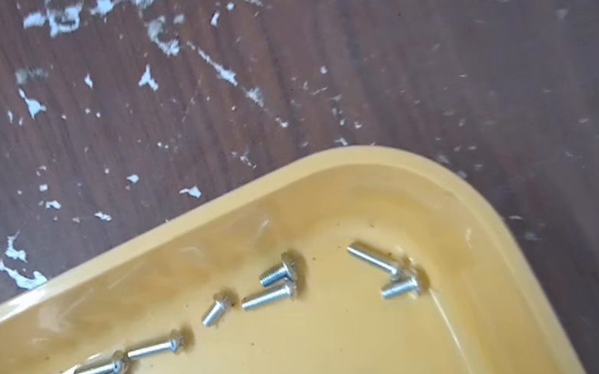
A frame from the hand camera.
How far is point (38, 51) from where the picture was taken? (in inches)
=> 10 in
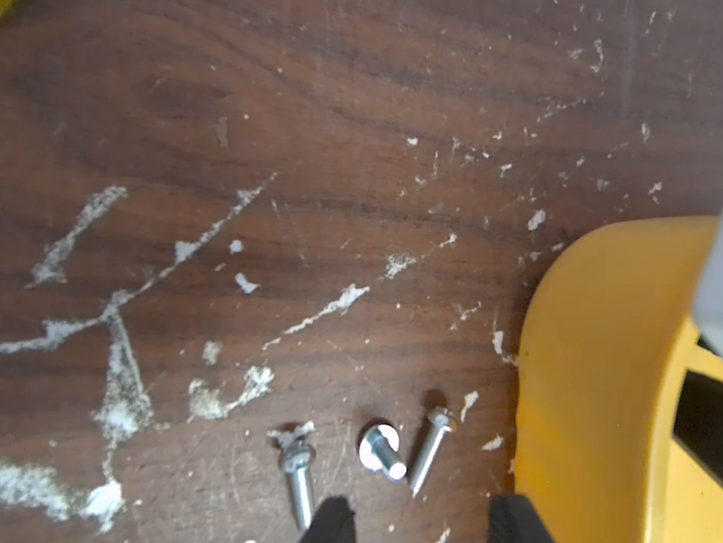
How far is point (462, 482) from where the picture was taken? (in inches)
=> 7 in
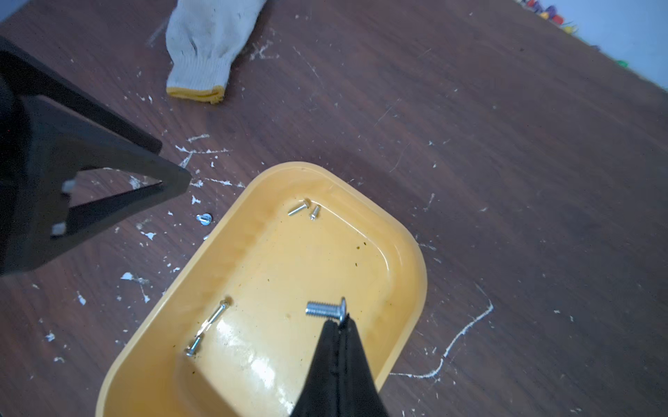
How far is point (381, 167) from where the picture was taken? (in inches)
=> 10 in
